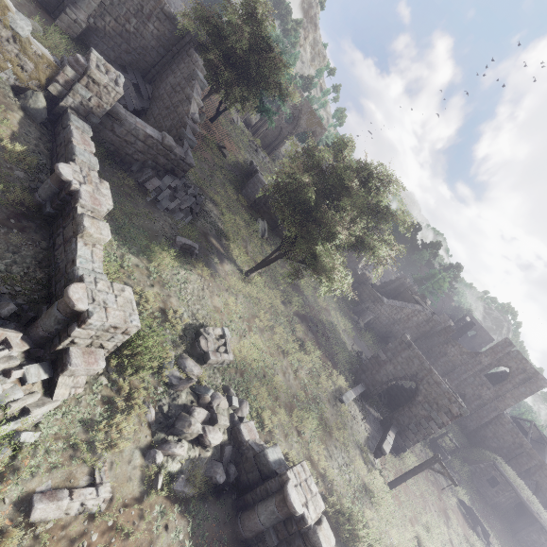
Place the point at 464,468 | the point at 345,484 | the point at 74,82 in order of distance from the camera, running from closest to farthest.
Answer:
the point at 74,82
the point at 345,484
the point at 464,468

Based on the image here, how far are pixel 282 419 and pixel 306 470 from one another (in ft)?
12.1

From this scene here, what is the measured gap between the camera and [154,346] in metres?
9.62

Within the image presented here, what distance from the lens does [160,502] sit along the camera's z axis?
7.42 m

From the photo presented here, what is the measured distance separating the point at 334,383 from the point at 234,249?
9.99 meters

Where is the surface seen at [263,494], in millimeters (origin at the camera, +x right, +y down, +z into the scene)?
(-270, 6185, 8720)

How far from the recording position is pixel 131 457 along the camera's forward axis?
751 centimetres

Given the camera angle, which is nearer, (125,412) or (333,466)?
(125,412)

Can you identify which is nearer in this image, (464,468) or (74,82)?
(74,82)

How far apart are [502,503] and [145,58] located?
4543 centimetres

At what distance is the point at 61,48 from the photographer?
48.3ft

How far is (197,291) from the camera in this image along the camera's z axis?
43.9 feet

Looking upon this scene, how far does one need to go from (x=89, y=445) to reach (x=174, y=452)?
198cm

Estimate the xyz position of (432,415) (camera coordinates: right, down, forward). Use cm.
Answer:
(1056, 936, 2000)

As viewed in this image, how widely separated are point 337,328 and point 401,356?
547 centimetres

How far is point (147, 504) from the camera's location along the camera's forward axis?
719cm

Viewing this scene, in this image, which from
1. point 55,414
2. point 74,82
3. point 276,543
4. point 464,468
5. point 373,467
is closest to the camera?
point 55,414

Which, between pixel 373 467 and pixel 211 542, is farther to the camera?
pixel 373 467

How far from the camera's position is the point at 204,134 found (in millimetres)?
27256

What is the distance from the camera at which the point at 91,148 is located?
36.3 ft

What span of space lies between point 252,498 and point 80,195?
10.0 meters

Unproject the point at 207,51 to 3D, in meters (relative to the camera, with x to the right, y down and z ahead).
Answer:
(-4.30, -14.58, 19.50)

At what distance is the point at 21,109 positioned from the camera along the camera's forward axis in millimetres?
10925
